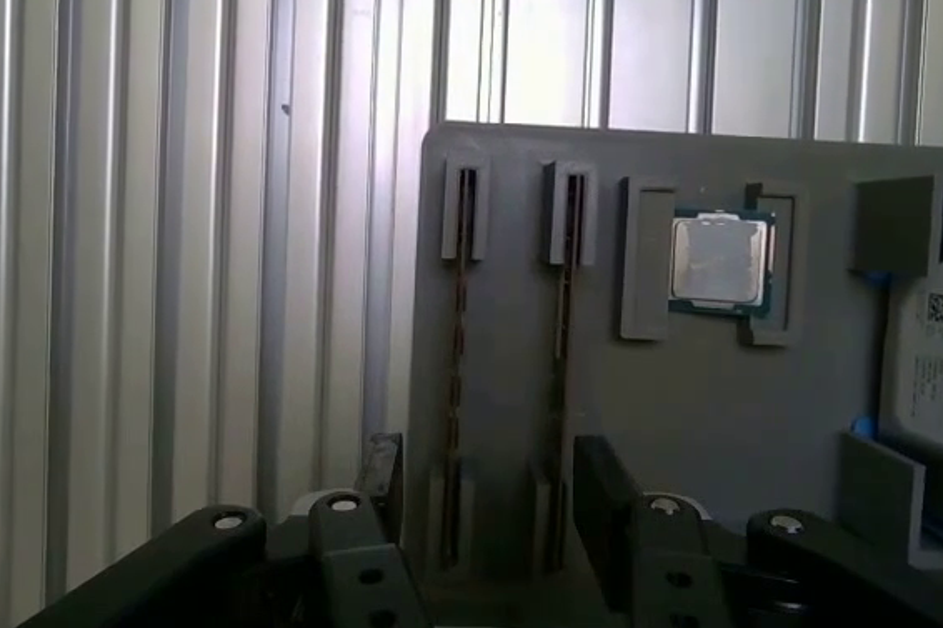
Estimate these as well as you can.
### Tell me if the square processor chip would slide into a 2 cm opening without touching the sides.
no

